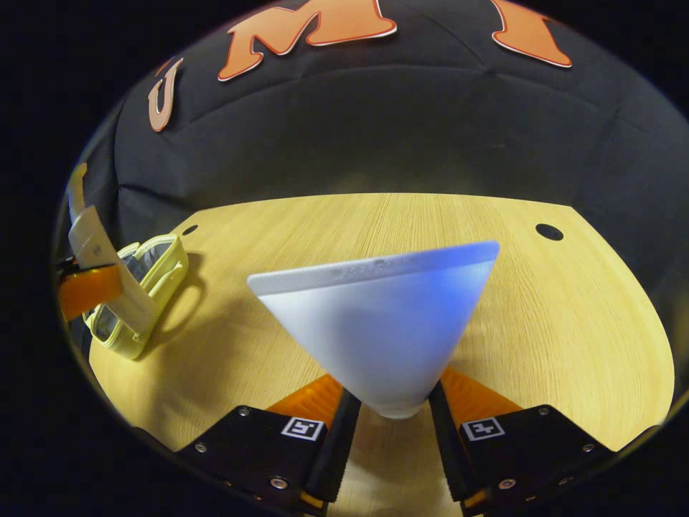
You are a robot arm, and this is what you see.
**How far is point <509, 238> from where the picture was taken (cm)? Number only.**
28

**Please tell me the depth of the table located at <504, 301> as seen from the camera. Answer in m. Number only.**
0.20

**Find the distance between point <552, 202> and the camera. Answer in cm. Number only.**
33

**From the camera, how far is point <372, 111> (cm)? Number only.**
32

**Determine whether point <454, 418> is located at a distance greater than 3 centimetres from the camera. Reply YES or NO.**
YES

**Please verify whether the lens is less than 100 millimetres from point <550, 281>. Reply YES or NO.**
NO

